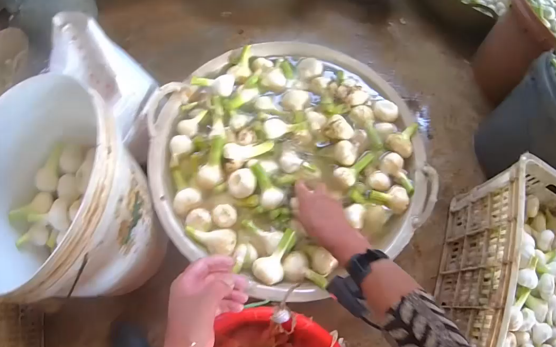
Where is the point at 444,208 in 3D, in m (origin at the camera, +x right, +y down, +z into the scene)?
(0.429, 0.077, 0.756)

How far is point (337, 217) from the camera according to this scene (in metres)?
0.494

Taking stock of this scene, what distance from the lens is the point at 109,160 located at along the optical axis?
1.147 ft

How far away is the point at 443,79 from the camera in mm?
913

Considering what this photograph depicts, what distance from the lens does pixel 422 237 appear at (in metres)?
0.721

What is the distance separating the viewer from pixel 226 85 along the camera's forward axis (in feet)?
2.061

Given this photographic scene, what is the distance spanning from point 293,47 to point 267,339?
1.930 ft

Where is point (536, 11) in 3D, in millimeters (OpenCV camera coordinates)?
(667, -473, 574)

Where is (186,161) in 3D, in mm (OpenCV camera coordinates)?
(-169, -26, 589)

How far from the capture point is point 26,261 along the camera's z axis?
0.471 meters

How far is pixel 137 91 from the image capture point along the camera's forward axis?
0.559m

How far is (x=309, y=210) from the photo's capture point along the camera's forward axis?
0.528 metres

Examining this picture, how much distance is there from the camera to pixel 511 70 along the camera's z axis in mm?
672
